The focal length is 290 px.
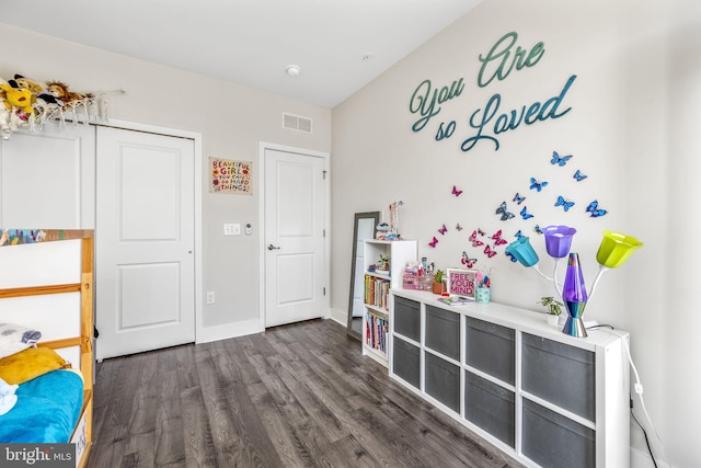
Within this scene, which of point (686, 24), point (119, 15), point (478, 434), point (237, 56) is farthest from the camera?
point (237, 56)

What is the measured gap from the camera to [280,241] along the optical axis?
10.8 feet

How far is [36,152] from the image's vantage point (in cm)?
222

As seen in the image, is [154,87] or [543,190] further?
[154,87]

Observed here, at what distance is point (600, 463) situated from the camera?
1.16 m

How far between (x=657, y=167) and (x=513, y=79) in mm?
890

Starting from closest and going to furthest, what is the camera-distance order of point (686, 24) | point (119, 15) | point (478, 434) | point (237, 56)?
point (686, 24) → point (478, 434) → point (119, 15) → point (237, 56)

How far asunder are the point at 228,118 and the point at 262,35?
986mm

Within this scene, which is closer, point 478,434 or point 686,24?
point 686,24

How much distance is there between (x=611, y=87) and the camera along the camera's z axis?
1381 millimetres

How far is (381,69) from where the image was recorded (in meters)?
2.77

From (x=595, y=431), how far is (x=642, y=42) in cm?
169

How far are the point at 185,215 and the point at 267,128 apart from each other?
126 cm

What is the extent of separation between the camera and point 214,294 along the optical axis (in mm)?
2912

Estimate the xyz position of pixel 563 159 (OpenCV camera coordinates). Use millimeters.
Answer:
(1125, -393, 1537)

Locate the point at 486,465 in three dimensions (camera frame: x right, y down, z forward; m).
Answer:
(0.65, 1.11, 1.39)

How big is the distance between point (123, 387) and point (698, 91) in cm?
353

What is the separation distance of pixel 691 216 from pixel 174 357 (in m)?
3.40

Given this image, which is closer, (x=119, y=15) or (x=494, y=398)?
(x=494, y=398)

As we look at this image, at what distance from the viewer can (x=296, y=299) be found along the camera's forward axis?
3406 mm

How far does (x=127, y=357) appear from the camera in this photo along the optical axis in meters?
2.53

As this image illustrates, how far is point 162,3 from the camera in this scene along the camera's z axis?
1.96 meters

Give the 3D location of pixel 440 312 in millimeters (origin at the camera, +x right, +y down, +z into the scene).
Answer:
(572, 499, 1841)
